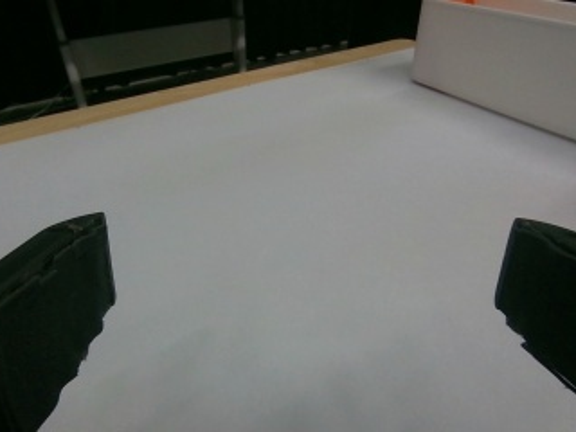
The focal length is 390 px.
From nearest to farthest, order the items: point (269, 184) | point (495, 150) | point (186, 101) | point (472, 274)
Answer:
point (472, 274) → point (269, 184) → point (495, 150) → point (186, 101)

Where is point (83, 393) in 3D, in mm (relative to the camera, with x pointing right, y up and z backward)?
(-92, -80, -170)

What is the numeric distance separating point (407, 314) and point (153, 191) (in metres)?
0.20

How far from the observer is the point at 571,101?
36.3 centimetres

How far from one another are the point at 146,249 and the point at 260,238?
0.07m

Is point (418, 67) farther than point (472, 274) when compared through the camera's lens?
Yes

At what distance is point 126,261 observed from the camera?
9.23 inches

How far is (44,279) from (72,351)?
18mm

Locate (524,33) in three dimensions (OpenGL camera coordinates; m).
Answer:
(0.219, 0.169, -0.371)

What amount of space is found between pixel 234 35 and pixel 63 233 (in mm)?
1941

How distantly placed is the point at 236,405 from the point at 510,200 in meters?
0.25

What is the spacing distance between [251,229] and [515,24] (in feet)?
1.06

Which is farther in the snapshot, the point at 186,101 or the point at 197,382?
the point at 186,101

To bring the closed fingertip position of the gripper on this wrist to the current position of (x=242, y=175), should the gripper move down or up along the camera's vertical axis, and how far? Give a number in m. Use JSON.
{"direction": "up", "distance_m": 0.040}

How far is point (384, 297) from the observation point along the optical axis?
22.1cm

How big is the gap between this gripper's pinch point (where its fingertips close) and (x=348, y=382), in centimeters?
10.0

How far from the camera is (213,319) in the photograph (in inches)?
8.06

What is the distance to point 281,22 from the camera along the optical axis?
2.43m

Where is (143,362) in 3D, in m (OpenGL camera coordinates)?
(-0.070, -0.070, -0.183)

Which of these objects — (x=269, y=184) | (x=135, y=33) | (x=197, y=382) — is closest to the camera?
(x=197, y=382)

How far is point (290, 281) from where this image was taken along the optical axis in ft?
0.75

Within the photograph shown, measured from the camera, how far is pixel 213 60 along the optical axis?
206.8 cm

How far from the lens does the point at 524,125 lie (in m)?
0.40

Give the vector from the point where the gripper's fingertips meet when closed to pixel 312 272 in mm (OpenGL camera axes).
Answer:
(10, -26, -121)

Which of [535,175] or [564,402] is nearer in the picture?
[564,402]

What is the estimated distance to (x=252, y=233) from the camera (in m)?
0.26

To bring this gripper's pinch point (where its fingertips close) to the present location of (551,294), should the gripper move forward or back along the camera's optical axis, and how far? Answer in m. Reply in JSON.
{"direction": "back", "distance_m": 0.038}
